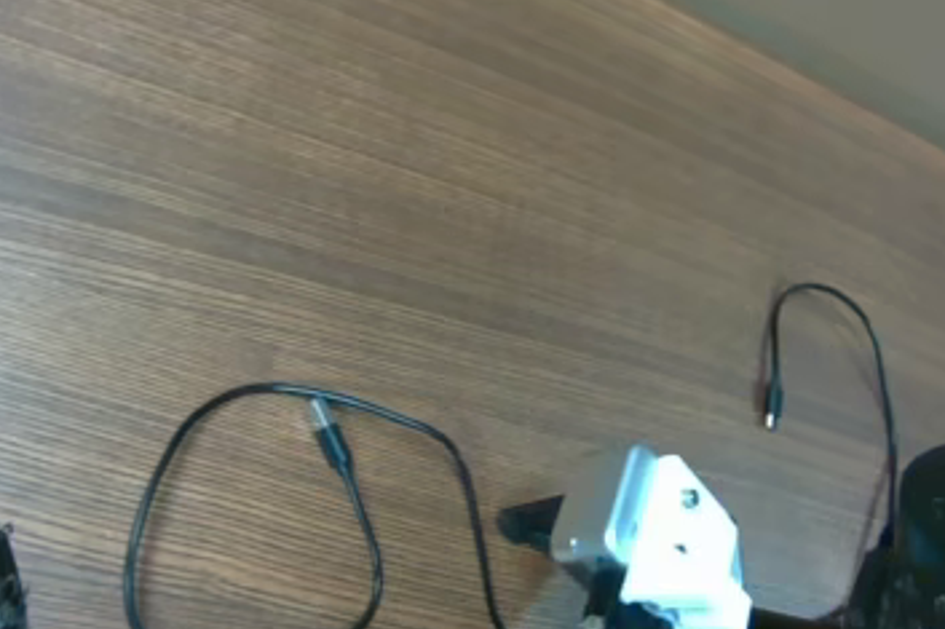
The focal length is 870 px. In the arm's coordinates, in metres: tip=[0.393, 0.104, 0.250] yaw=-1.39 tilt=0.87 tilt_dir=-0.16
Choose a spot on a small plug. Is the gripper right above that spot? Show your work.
Small plug: at (327, 432)
Going straight down, the gripper lands at: (178, 581)
Error right in the image ≈ 0.054 m
Error up in the image ≈ 0.060 m
Image right, in the arm's axes = (cos(yaw), sin(yaw)) = (cos(-1.39), sin(-1.39)) = (0.180, -0.984)
Image up, in the arm's axes = (-sin(yaw), cos(yaw)) = (0.984, 0.180)
Move = error right × image right + error up × image up = 0.054 × (0.180, -0.984) + 0.060 × (0.984, 0.180) = (0.069, -0.042) m
Goal = tip + move = (0.393, 0.104) + (0.069, -0.042) = (0.462, 0.062) m
Distance to move = √(0.069² + (-0.042)²) = 0.081 m
Lined up (within 0.02 m)? 0.081 ≥ 0.02, so no
